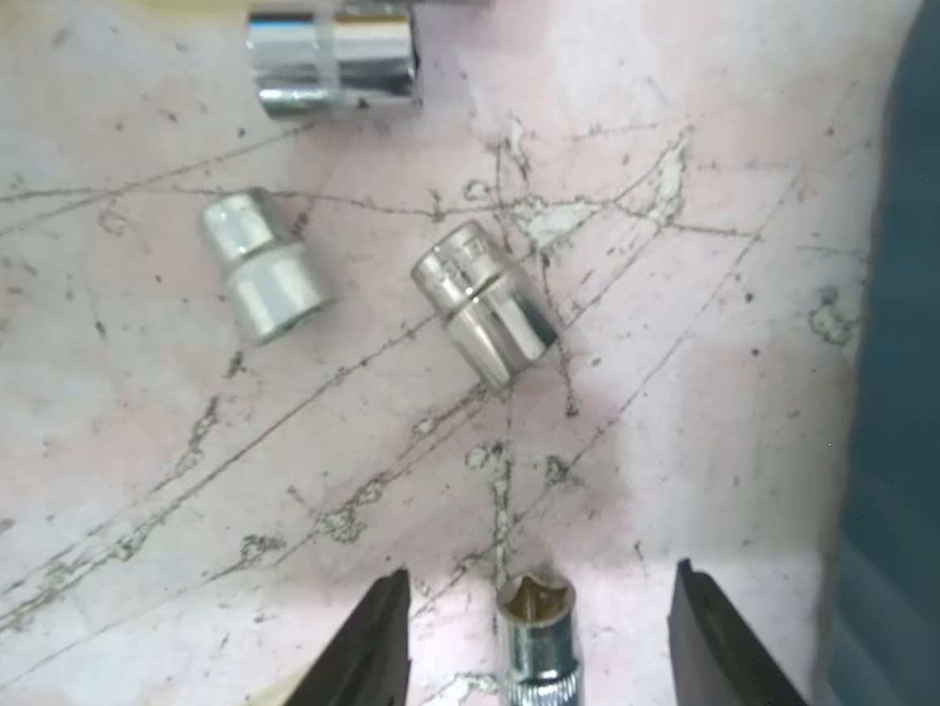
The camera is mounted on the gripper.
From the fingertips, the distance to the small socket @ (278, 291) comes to 68 mm.
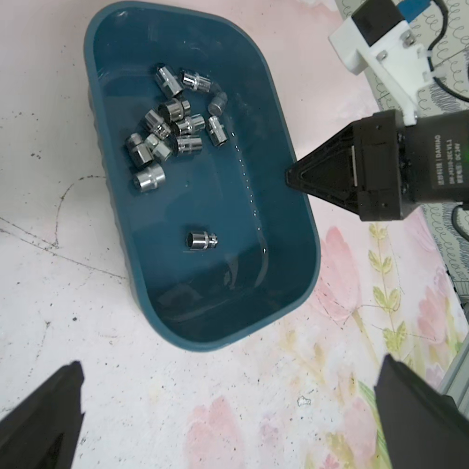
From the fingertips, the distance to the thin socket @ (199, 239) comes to 192 mm.
